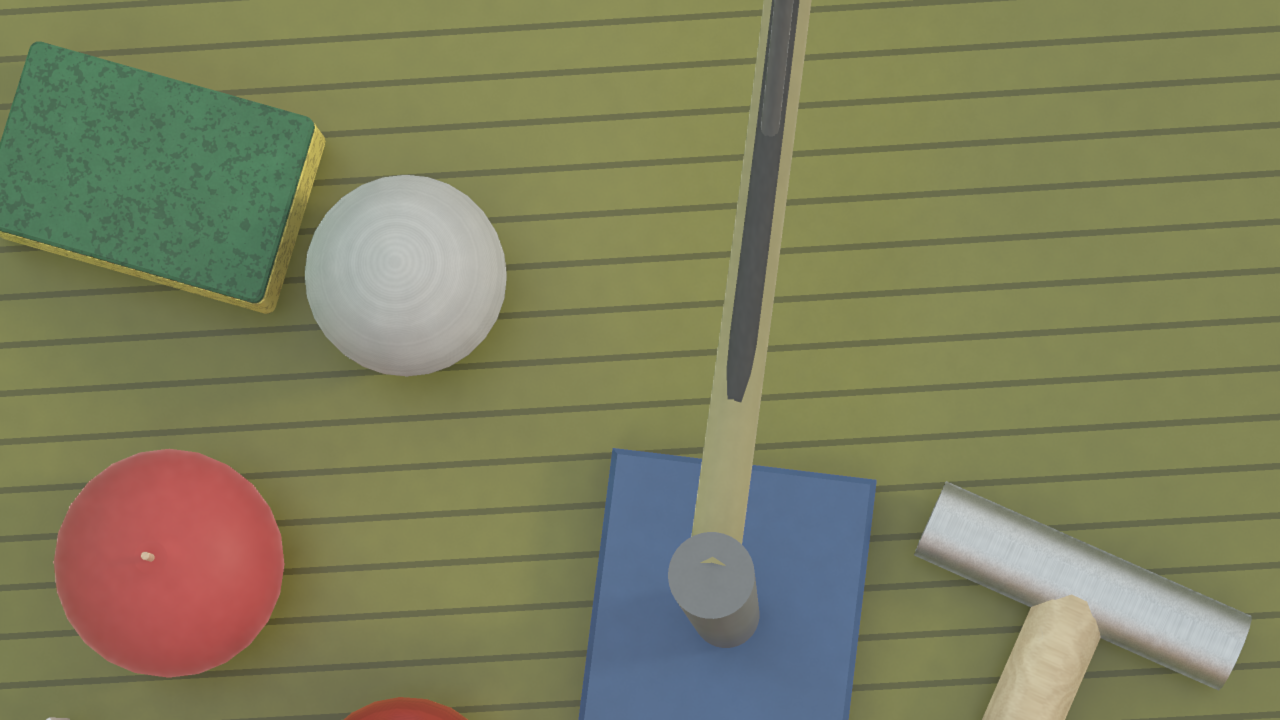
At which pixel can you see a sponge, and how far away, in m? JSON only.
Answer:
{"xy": [155, 176], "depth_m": 1.169}

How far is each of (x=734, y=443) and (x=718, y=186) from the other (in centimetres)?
28.7

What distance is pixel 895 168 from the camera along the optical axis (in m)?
1.194

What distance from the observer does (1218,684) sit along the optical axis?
1.152 meters

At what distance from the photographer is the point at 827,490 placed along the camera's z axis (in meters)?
1.168

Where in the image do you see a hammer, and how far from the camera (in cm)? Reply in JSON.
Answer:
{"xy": [1074, 605], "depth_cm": 115.0}

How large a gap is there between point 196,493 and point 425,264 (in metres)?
0.104

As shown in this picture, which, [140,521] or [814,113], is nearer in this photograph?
[140,521]

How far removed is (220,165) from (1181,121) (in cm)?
32.6

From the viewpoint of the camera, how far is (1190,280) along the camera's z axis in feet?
3.891

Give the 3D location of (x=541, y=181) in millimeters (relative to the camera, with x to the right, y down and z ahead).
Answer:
(-34, -61, 1198)

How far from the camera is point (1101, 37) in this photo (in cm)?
119.6

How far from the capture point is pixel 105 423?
119.5 centimetres

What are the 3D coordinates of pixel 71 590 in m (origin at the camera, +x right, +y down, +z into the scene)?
(-0.184, 0.075, 1.132)

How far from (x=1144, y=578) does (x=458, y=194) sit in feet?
0.850

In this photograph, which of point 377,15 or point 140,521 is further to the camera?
point 377,15

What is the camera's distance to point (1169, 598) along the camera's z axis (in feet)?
3.773

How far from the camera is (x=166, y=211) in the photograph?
116.7 centimetres
